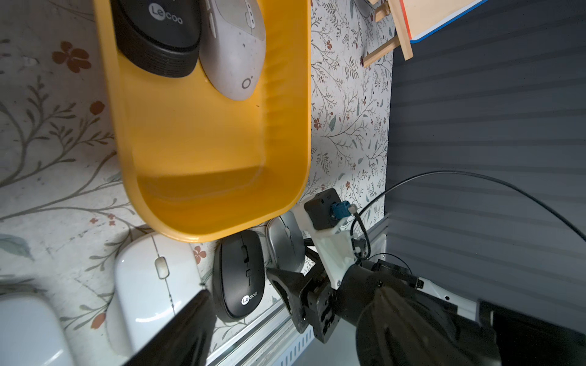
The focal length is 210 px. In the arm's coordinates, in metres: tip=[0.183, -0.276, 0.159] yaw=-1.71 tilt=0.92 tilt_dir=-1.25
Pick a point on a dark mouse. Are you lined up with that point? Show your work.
Dark mouse: at (283, 231)
Where the gripper would land if lowered straight down: (173, 232)
Gap right in the picture ~ 0.129 m
Gap up in the picture ~ -0.029 m
Picture right, in the arm's axes = (cos(yaw), sin(yaw)) = (cos(-1.71), sin(-1.71)) = (-0.139, -0.990)
Picture up, in the arm's axes = (-sin(yaw), cos(yaw)) = (0.990, -0.139)
Move = gap right * picture right + gap up * picture up = 0.129 * (-0.139, -0.990) + (-0.029) * (0.990, -0.139) = (-0.047, -0.124) m
Goal = tip + move = (0.183, -0.276) + (-0.047, -0.124) = (0.136, -0.400) m
Length of the move = sqrt((-0.047)**2 + (-0.124)**2) = 0.133 m
Lined up (within 0.02 m)? 0.133 >= 0.02, so no
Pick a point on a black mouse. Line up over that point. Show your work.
Black mouse: at (239, 261)
Where the gripper would land if lowered straight down: (173, 232)
Gap right in the picture ~ 0.054 m
Gap up in the picture ~ -0.039 m
Picture right, in the arm's axes = (cos(yaw), sin(yaw)) = (cos(-1.71), sin(-1.71)) = (-0.139, -0.990)
Picture up, in the arm's axes = (-sin(yaw), cos(yaw)) = (0.990, -0.139)
Move = gap right * picture right + gap up * picture up = 0.054 * (-0.139, -0.990) + (-0.039) * (0.990, -0.139) = (-0.046, -0.048) m
Goal = tip + move = (0.183, -0.276) + (-0.046, -0.048) = (0.137, -0.324) m
Length of the move = sqrt((-0.046)**2 + (-0.048)**2) = 0.066 m
Already lined up (within 0.02 m)? 0.066 >= 0.02, so no
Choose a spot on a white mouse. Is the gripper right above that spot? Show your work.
White mouse: at (233, 50)
Where the gripper would land if lowered straight down: (173, 232)
Gap right in the picture ~ 0.039 m
Gap up in the picture ~ 0.147 m
Picture right, in the arm's axes = (cos(yaw), sin(yaw)) = (cos(-1.71), sin(-1.71)) = (-0.139, -0.990)
Picture up, in the arm's axes = (-sin(yaw), cos(yaw)) = (0.990, -0.139)
Move = gap right * picture right + gap up * picture up = 0.039 * (-0.139, -0.990) + 0.147 * (0.990, -0.139) = (0.140, -0.059) m
Goal = tip + move = (0.183, -0.276) + (0.140, -0.059) = (0.323, -0.335) m
Length of the move = sqrt(0.140**2 + (-0.059)**2) = 0.152 m
Lined up (within 0.02 m)? 0.152 >= 0.02, so no
